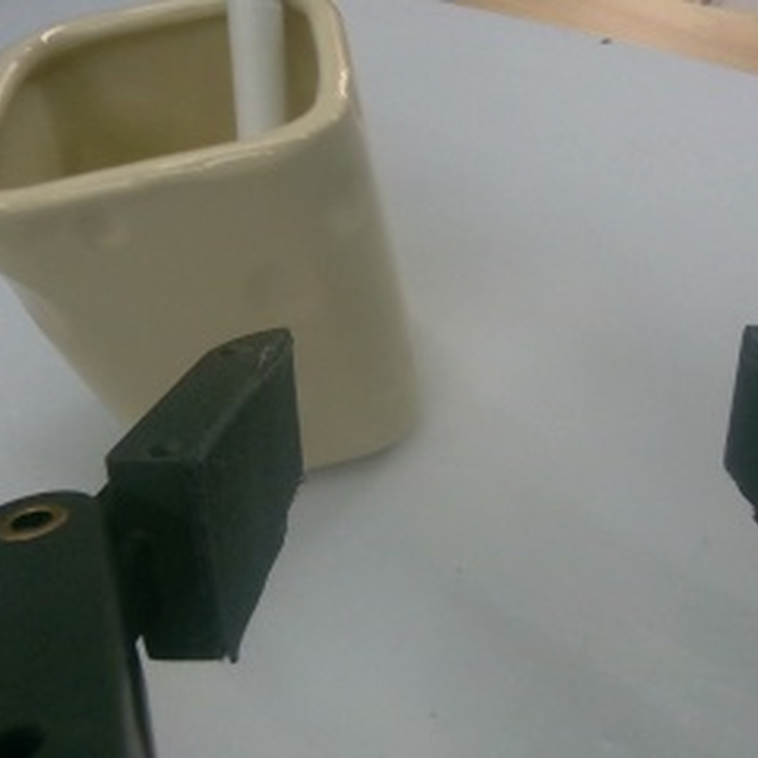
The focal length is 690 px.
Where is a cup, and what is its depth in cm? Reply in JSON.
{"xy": [172, 238], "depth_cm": 13.2}
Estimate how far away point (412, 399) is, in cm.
20.2
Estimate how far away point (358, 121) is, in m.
0.135
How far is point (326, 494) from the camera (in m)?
0.204
